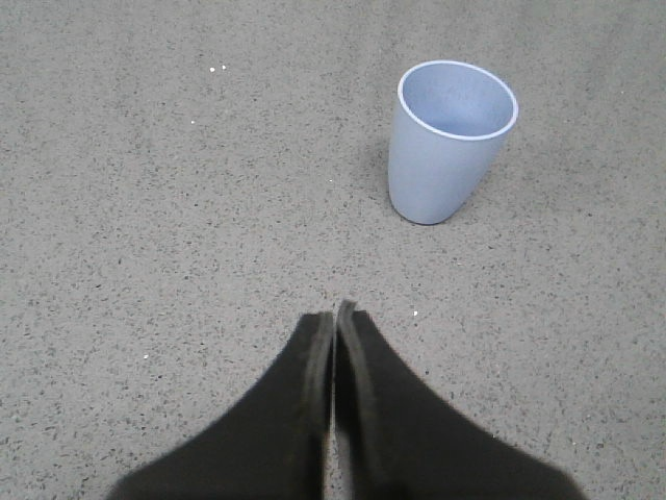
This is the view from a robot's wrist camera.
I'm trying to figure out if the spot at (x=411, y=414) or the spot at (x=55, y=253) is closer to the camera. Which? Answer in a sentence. It looks like the spot at (x=411, y=414) is nearer.
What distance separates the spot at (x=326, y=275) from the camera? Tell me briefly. Maybe 14.5 in.
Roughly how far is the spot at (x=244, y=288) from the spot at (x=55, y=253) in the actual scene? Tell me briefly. Roughly 5.3 in.
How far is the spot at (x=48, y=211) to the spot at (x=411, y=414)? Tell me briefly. Roughly 15.0 in.
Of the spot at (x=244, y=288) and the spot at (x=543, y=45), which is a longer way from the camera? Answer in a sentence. The spot at (x=543, y=45) is more distant.
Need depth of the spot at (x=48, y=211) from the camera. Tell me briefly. Depth: 15.0 in.
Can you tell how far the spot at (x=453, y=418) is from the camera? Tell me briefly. Roughly 2.9 in.
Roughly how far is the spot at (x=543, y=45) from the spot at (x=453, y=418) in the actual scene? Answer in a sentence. I'd say 22.8 in.
